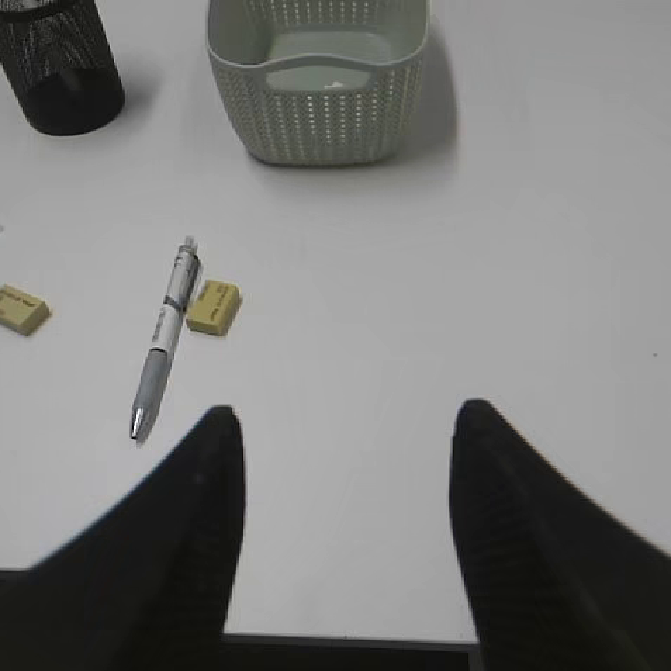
Input: Tell me whether the basket at pixel [318, 64] is left or right of the pen at pixel [162, 339] in the image.
Output: right
Input: To reach the pen at pixel [162, 339], which vertical direction in the picture must the basket at pixel [318, 64] travel?
Output: down
